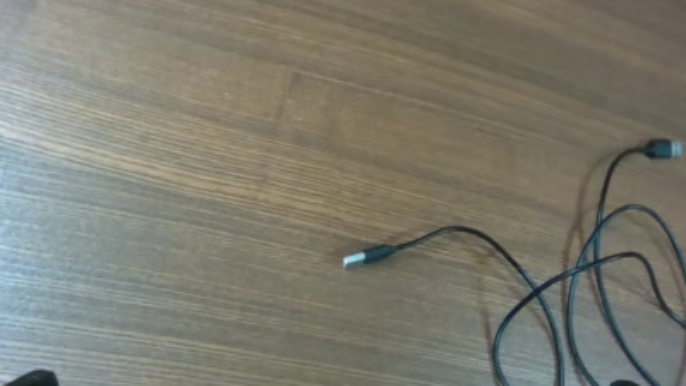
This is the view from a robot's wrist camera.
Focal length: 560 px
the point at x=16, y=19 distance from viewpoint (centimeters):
34.0
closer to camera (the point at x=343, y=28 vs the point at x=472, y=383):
point at x=472, y=383
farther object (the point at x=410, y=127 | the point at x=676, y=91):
point at x=676, y=91
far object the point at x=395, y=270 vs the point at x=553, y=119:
point at x=553, y=119
